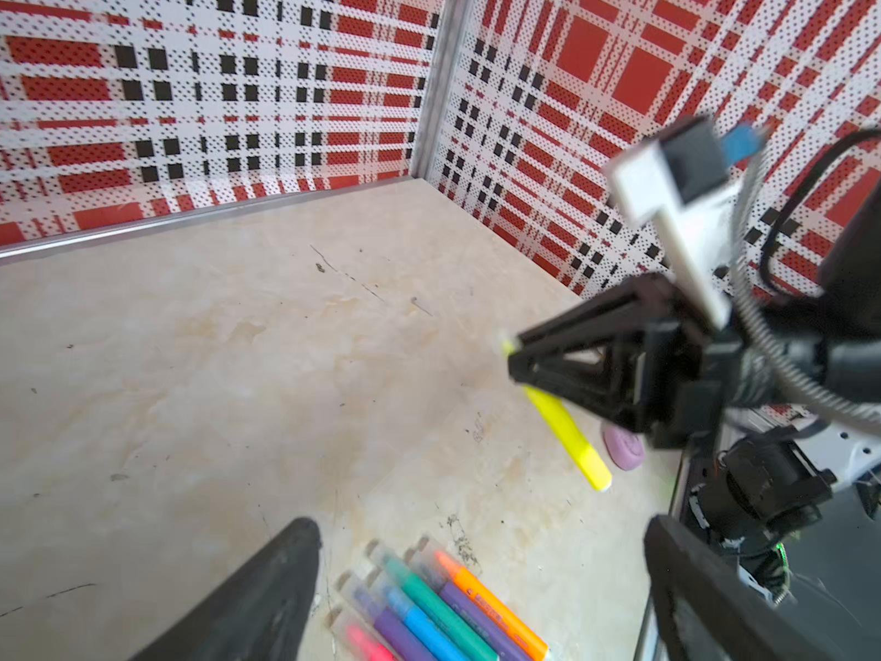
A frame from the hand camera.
Prompt: Question for the scene: gripper goes 200 mm ahead in its facing direction — is the purple felt pen near (358, 595) still beyond it? Format: JSON
Response: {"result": false}

Prompt: does the gripper need to shift right to line up with the purple felt pen near (358, 595)
Format: JSON
Response: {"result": false}

Prompt: What is the up/down distance the TCP must travel in the tool frame to align with the purple felt pen near (358, 595)? Answer in mm. Format: JSON Count down as positive.
Response: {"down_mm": 222}

